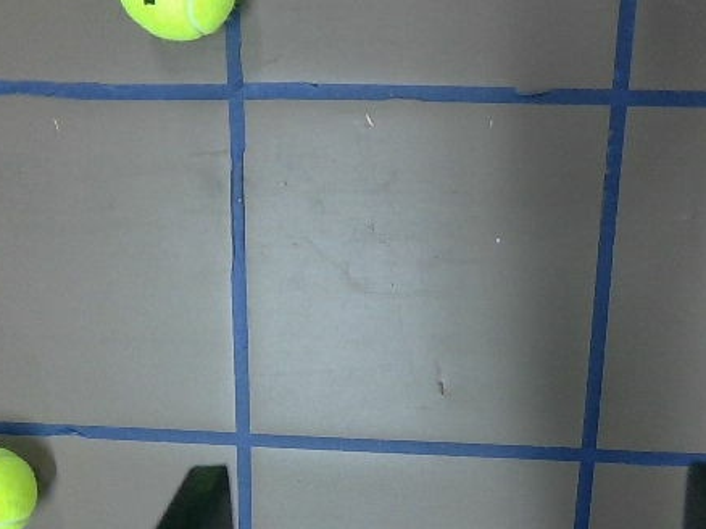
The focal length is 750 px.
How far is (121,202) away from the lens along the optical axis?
50.9cm

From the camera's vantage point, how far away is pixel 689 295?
47.4 cm

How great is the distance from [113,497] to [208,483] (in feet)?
1.511

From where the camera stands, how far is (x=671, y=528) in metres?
0.505

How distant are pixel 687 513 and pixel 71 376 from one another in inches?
18.77

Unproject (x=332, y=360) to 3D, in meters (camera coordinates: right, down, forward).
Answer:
(-0.013, 0.065, 0.512)

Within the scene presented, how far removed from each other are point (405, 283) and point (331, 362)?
0.075 meters

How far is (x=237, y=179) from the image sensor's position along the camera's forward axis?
0.497 m

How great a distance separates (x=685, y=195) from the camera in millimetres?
464

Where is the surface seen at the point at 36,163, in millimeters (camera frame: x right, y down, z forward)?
(-206, -66, 510)

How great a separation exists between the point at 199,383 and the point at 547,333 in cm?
24.0

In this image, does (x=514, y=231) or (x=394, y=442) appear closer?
(x=514, y=231)

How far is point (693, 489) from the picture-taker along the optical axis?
0.133m

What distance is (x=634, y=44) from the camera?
451 mm

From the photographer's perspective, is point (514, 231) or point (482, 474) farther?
point (482, 474)

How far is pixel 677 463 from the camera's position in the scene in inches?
19.53

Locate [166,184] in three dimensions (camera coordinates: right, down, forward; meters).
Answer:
(-0.121, -0.052, 0.503)

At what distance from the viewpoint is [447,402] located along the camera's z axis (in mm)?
508

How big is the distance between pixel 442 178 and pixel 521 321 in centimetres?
10.8

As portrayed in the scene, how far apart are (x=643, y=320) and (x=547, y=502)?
14.4cm
